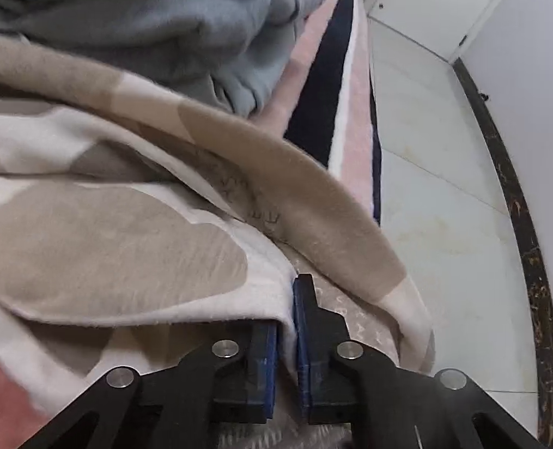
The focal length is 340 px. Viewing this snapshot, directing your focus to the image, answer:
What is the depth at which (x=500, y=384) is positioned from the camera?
2.601 feet

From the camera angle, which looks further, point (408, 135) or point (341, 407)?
point (408, 135)

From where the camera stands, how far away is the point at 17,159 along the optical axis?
0.368 feet

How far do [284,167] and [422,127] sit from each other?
149.9 centimetres

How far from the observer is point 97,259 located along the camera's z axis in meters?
0.103

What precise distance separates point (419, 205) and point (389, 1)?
6.003ft

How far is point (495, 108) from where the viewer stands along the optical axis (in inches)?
63.44

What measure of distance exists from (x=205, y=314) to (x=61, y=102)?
0.112 meters

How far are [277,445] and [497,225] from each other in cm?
145.2

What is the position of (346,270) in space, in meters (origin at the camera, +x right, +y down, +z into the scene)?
(0.027, 0.018, 0.130)

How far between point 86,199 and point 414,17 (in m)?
2.682

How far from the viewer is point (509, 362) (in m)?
0.848

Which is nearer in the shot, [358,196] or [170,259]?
[170,259]

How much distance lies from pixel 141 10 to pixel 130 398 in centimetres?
15.8

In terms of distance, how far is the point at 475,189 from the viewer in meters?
1.282

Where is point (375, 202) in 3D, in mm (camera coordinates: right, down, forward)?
(69, -15, 230)

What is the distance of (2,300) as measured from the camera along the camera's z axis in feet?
0.274

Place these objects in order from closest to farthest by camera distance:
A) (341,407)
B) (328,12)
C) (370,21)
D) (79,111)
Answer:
(341,407), (79,111), (328,12), (370,21)

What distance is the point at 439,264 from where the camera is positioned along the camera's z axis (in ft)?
3.170

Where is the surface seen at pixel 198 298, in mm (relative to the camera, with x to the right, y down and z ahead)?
(-23, 22, 98)

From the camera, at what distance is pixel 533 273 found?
3.474 ft

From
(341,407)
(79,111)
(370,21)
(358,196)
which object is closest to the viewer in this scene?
(341,407)

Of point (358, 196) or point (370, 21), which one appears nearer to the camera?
point (358, 196)
